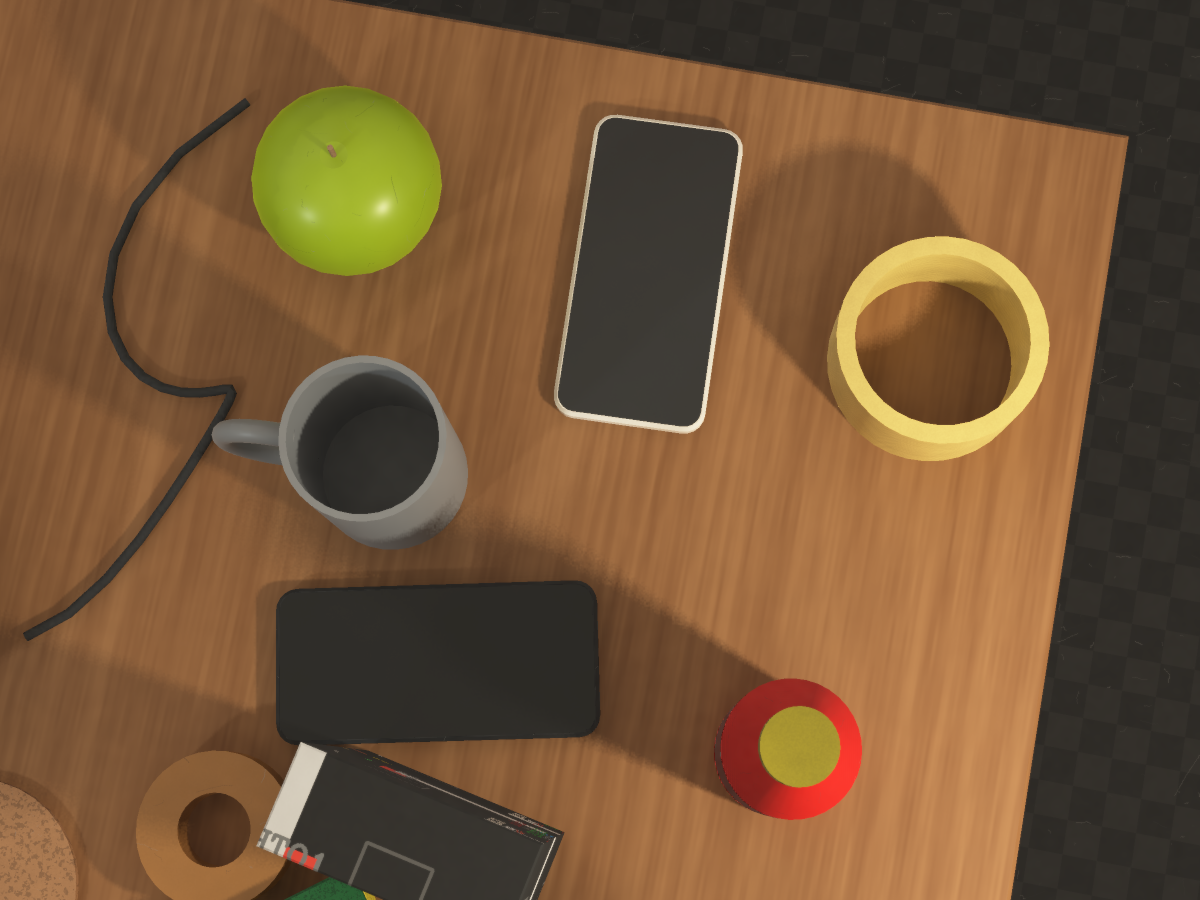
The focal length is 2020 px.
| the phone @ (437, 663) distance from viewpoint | 90 cm |
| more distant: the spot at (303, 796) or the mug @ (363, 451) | the mug @ (363, 451) |
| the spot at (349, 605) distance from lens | 90 cm |
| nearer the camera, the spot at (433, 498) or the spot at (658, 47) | the spot at (433, 498) |
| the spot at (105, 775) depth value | 90 cm |
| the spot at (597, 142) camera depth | 94 cm |
